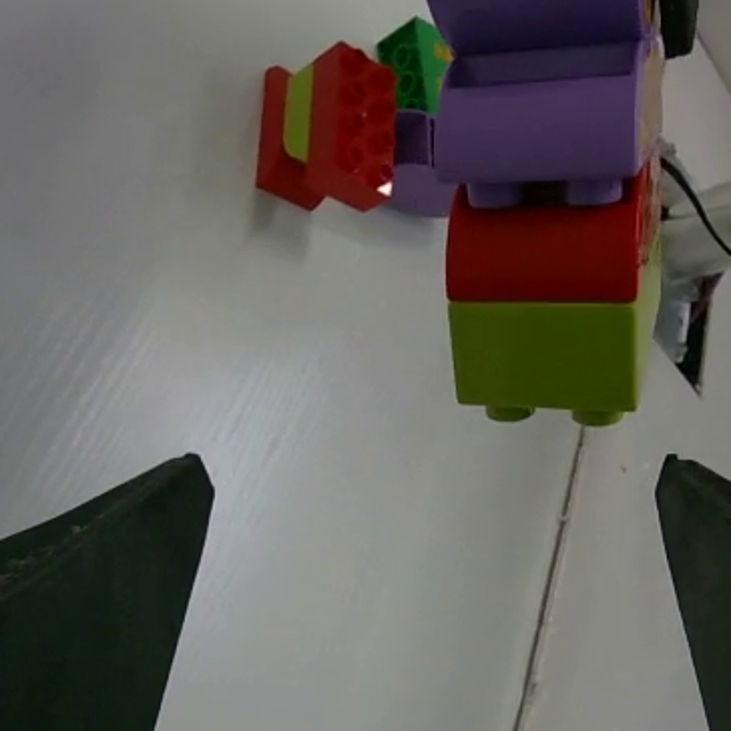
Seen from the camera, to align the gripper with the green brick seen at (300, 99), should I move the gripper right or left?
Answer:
Left
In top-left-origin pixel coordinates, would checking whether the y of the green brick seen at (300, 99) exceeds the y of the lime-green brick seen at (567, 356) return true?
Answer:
No
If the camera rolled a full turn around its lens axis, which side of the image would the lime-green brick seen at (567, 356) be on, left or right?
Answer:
Right
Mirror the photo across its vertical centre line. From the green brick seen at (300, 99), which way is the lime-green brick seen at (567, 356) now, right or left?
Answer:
Left
